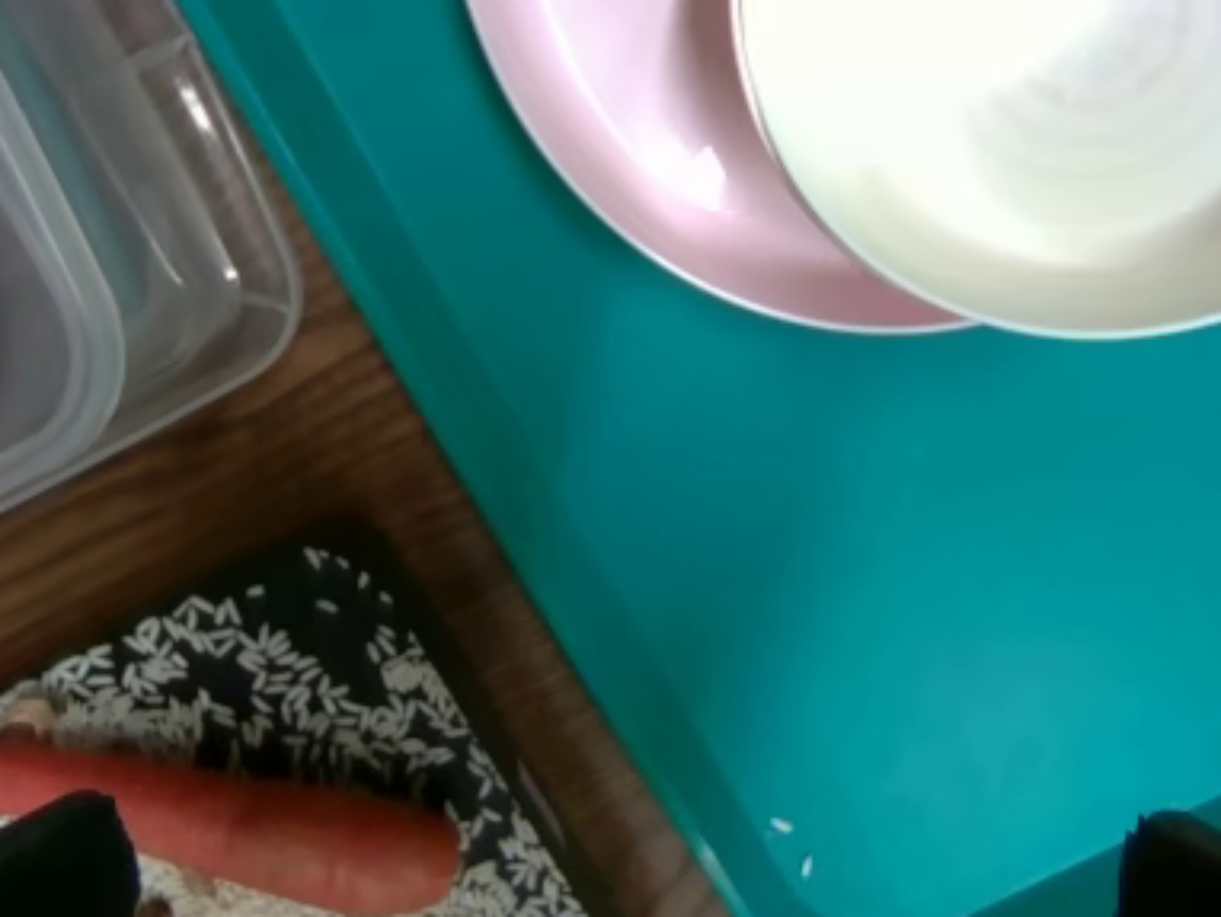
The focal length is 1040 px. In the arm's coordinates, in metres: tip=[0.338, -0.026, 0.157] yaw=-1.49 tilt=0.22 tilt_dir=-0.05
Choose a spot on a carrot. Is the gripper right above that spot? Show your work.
Carrot: pixel (346, 851)
Spot straight below the gripper: (608, 464)
Gap right in the image ≈ -0.062 m
Gap up in the image ≈ -0.088 m
Image right, in the arm's axes = (cos(yaw), sin(yaw)) = (cos(-1.49), sin(-1.49)) = (0.081, -0.997)
Image up, in the arm's axes = (-sin(yaw), cos(yaw)) = (0.997, 0.081)
Move = gap right * image right + gap up * image up = -0.062 * (0.081, -0.997) + (-0.088) * (0.997, 0.081) = (-0.093, 0.055) m
Target = tip + move = (0.338, -0.026) + (-0.093, 0.055) = (0.245, 0.029) m
Length of the move = sqrt((-0.093)^2 + 0.055^2) = 0.108 m
Lined up (within 0.02 m)? 0.108 >= 0.02, so no
